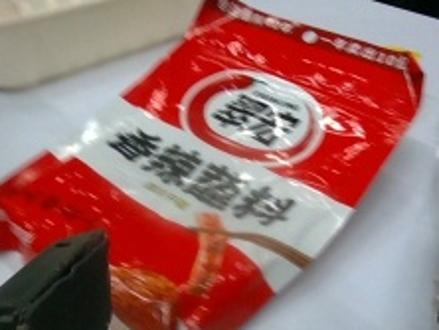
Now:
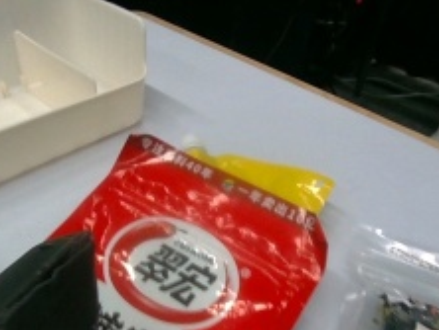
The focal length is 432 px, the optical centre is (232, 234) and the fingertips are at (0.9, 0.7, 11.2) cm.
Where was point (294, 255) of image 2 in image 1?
[388, 98]
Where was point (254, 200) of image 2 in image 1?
[339, 48]
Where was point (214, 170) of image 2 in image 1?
[294, 25]
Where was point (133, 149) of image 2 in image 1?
[208, 10]
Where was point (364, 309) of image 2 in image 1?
out of view
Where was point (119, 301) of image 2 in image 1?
[197, 142]
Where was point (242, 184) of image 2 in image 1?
[324, 34]
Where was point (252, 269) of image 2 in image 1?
[339, 113]
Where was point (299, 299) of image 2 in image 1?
[392, 138]
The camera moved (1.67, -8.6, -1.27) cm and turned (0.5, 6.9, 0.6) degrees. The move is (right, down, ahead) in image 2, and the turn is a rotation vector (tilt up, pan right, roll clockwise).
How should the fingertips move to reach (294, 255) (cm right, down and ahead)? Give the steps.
Match in image 1: (388, 98)
Lens distortion: small
Corrected for the turn = (388, 98) rotated by (-0.5, -6.9, -0.6) degrees = (330, 105)
Parallax in y = 105 - 255 = -150 px
Pixels from centre = 105 - 234 = -129 px
Depth = (focal length * move down - pixels from centre * move ahead) / parallax = (432 * (-8.6) - (-129) * (-1.27)) / (-150) = (-3715.2 - 163.83) / (-150) = -3879.03 / (-150) = 25.9 cm
Right of the camera = (x - centre x) * depth / focal length = (294 - 232) * 25.9 / 432 = 3.7 cm
Down from the camera = (y - centre y) * depth / focal length = (255 - 234) * 25.9 / 432 = 1.3 cm
From the fingertips = (right, down, depth) - fingertips = (3.7, 1.3, 25.9) - (0.9, 0.7, 11.2) = (2.8, 0.6, 14.7) cm
Between the fingers? no
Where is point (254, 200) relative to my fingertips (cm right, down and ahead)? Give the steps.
Match in image 1: (339, 48)
Lens distortion: small
Corrected for the turn = (339, 48) rotated by (-0.5, -6.9, -0.6) degrees = (283, 56)
Parallax in y = 56 - 200 = -144 px
Pixels from centre = 56 - 234 = -178 px
Depth = (focal length * move down - pixels from centre * move ahead) / parallax = (432 * (-8.6) - (-178) * (-1.27)) / (-144) = (-3715.2 - 226.06) / (-144) = -3941.26 / (-144) = 27.4 cm
Right of the camera = (x - centre x) * depth / focal length = (254 - 232) * 27.4 / 432 = 1.4 cm
Down from the camera = (y - centre y) * depth / focal length = (200 - 234) * 27.4 / 432 = -2.2 cm
From the fingertips = (right, down, depth) - fingertips = (1.4, -2.2, 27.4) - (0.9, 0.7, 11.2) = (0.5, -2.9, 16.2) cm
Between the fingers? no
